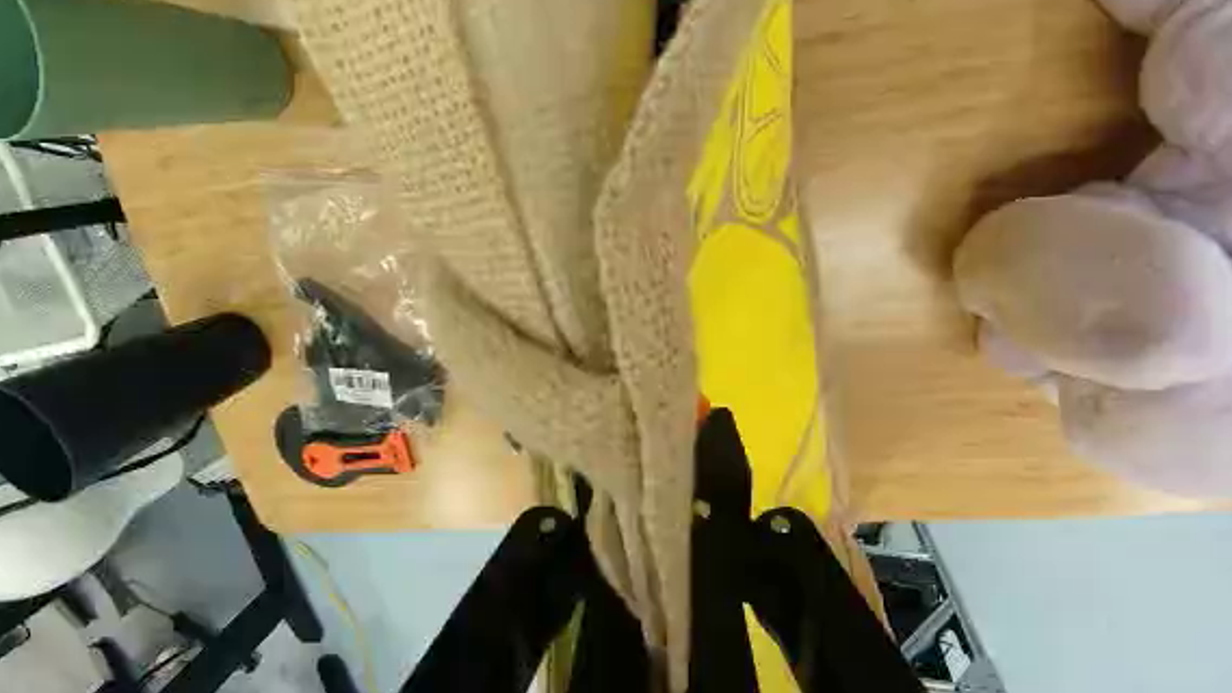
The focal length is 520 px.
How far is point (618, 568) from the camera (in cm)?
10.4
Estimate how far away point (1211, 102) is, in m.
0.244
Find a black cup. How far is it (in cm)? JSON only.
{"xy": [81, 421], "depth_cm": 32.8}
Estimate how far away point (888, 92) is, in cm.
33.7
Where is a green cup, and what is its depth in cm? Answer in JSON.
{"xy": [137, 81], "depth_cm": 28.3}
